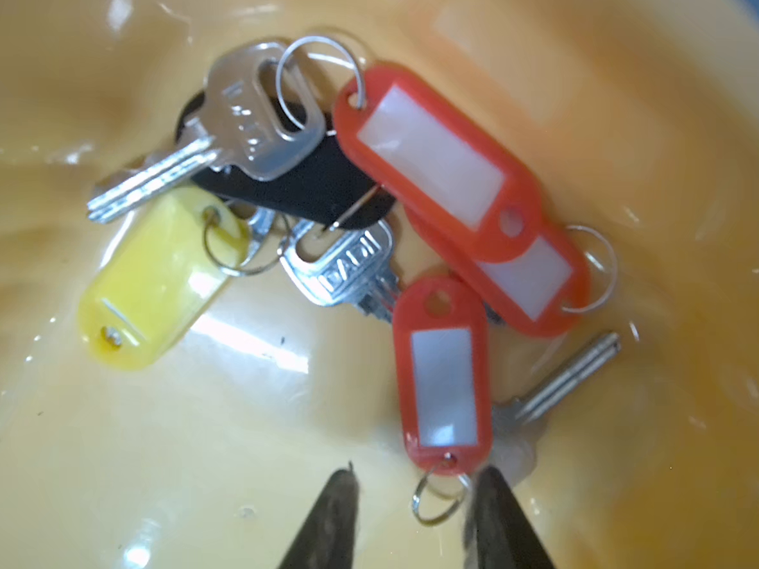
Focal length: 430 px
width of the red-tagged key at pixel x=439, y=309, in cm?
2.1
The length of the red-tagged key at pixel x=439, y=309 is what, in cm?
4.5
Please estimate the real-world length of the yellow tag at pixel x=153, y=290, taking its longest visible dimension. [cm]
4.8
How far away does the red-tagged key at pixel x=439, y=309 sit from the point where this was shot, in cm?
9.8
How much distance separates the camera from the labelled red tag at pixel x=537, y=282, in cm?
9.4
